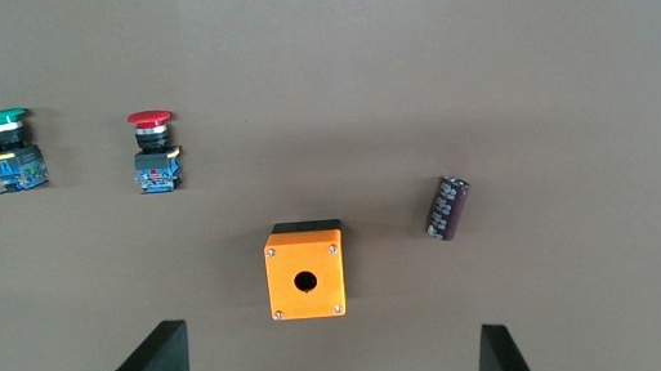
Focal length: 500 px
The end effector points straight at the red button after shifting 7.8 inches to the left and 2.2 inches up.
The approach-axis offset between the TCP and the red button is 12.4 inches.
